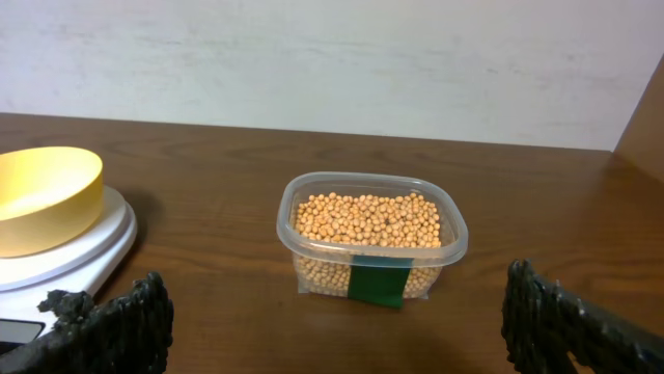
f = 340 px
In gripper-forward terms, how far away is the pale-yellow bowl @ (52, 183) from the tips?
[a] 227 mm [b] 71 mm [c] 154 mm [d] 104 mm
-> a
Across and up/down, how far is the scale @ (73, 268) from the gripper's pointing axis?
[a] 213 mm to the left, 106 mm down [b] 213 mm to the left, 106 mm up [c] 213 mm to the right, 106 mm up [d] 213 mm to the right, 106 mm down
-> a
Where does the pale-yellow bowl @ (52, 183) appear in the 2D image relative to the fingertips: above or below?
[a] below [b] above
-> b
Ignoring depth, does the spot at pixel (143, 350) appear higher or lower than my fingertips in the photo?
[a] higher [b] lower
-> b
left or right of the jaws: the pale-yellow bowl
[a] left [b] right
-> a
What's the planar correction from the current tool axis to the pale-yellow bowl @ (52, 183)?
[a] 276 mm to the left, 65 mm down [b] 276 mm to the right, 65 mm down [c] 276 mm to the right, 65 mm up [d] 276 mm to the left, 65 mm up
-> a
